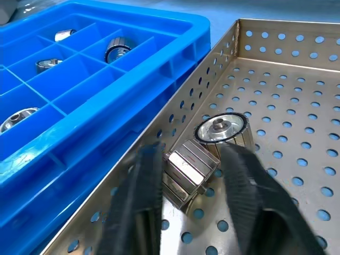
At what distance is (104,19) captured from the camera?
233 millimetres

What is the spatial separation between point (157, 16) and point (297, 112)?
139 mm

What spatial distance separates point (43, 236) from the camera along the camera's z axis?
4.31 inches

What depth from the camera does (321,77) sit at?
0.181m

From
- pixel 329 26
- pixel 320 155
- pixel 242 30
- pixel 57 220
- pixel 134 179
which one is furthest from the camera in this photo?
pixel 242 30

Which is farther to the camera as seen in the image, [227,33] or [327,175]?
[227,33]

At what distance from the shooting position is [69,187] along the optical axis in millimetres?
118

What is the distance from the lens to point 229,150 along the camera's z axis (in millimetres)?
89

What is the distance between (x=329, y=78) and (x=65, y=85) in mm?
240

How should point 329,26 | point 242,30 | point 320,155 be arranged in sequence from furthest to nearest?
point 242,30 > point 329,26 > point 320,155

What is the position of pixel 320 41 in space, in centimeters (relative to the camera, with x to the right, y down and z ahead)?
(12.8, -7.4, 17.6)

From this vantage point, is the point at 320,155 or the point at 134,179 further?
the point at 320,155

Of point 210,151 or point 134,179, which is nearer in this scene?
point 134,179

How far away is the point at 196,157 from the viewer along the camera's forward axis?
4.56 inches

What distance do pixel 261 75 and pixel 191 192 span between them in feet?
0.469

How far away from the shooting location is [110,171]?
0.101 m

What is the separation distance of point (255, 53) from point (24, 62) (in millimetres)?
235

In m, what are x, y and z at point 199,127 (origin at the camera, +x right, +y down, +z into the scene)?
(0.019, -0.001, 0.128)

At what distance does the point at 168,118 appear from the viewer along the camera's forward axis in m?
0.136

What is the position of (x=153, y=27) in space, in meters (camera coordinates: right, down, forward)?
(-0.014, -0.093, 0.191)

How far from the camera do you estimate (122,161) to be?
0.349 feet

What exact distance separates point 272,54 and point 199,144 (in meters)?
0.142

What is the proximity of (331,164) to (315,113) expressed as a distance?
44mm
